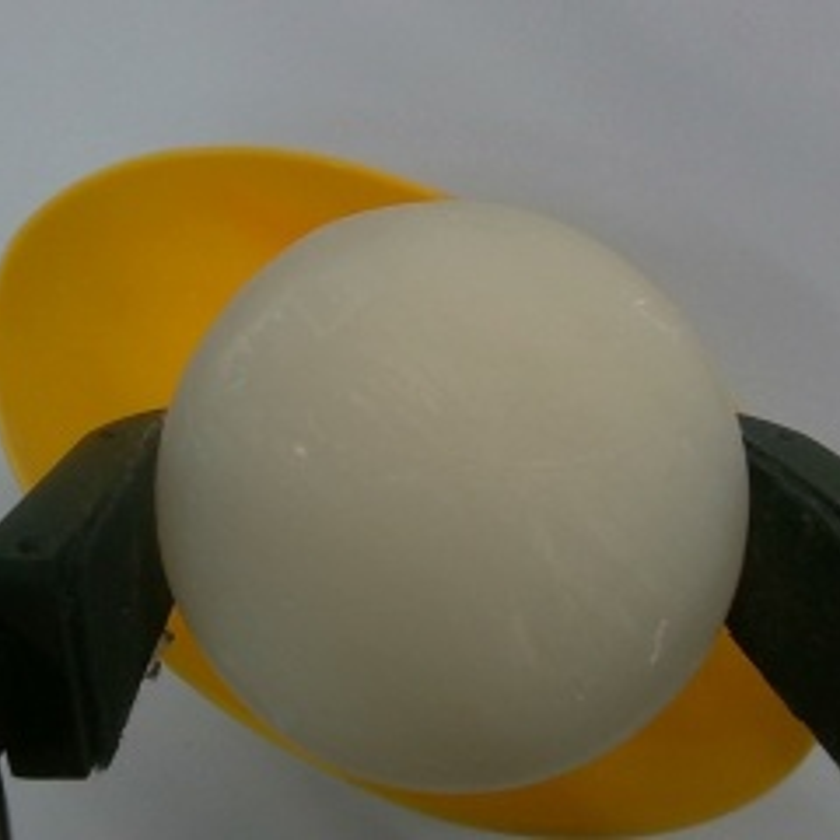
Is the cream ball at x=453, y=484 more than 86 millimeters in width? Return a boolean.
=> False
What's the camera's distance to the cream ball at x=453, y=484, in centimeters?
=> Approx. 7.4 centimeters.
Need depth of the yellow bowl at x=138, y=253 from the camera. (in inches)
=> Approx. 4.8 inches.
